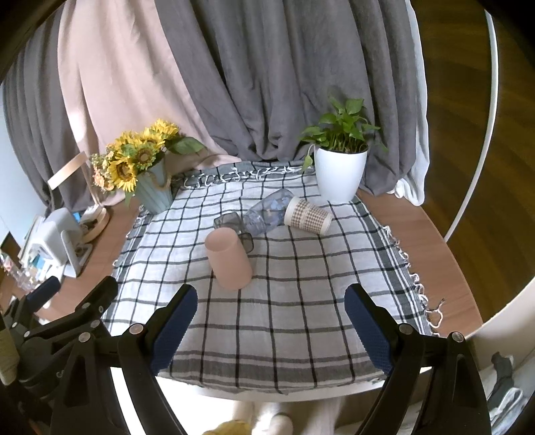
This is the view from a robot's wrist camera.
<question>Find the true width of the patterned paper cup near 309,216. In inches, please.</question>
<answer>Approx. 2.5 in.</answer>
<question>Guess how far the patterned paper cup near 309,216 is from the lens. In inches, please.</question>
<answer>Approx. 17.0 in.</answer>
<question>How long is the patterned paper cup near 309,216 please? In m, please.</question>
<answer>Approx. 0.100 m.</answer>
